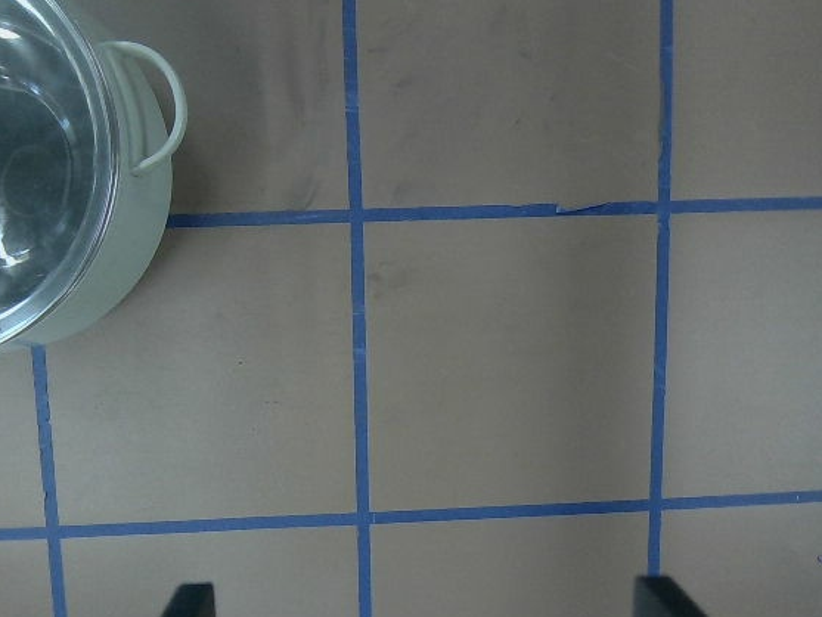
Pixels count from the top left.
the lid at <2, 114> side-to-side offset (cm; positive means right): -26
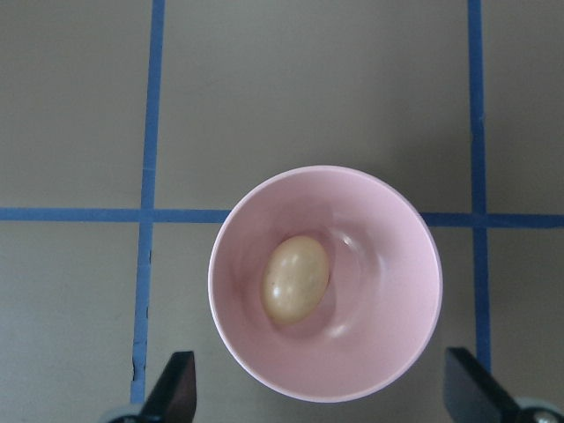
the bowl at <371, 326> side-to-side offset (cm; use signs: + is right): +4
